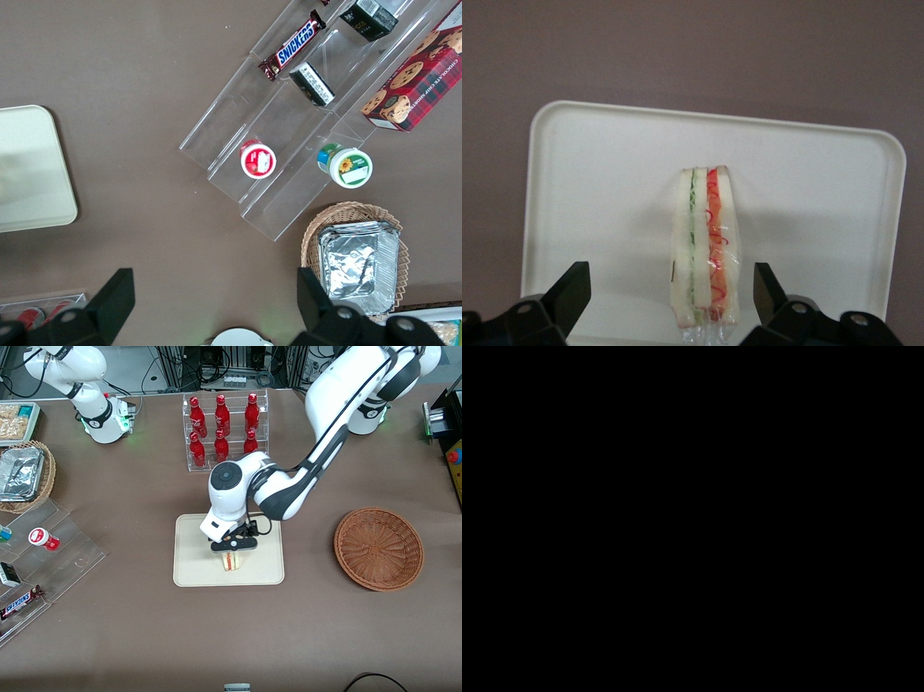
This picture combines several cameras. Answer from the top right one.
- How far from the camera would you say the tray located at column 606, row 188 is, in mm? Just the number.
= 288
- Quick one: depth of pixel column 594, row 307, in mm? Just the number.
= 295
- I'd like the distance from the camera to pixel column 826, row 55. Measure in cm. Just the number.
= 28.1
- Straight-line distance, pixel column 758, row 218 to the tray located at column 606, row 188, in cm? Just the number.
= 16.0
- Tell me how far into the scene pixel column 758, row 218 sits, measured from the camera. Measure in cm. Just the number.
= 28.8
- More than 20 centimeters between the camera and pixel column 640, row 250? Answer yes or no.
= yes
